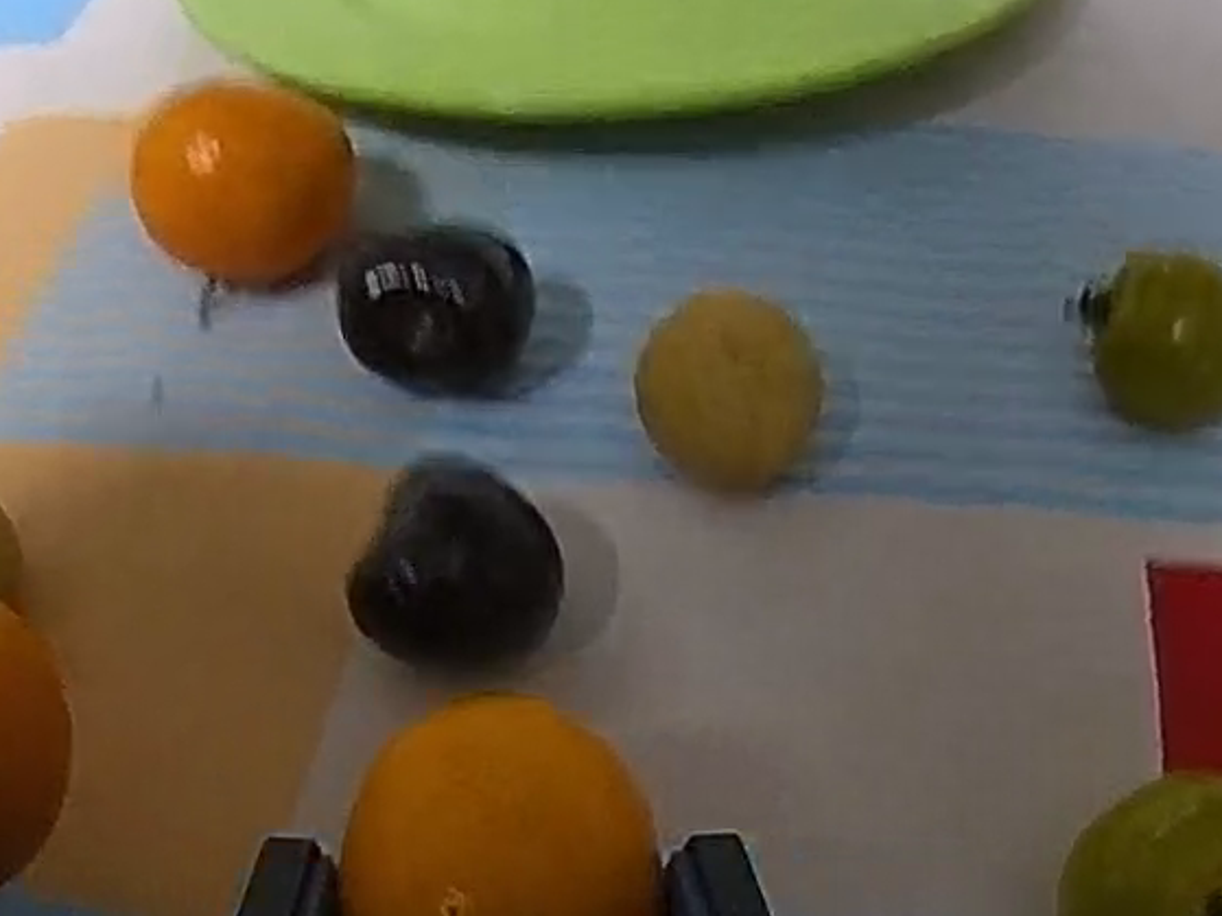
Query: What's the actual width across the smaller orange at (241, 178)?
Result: About 3.9 cm
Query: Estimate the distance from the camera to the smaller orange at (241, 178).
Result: About 21.9 cm
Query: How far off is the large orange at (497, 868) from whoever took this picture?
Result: About 10.6 cm
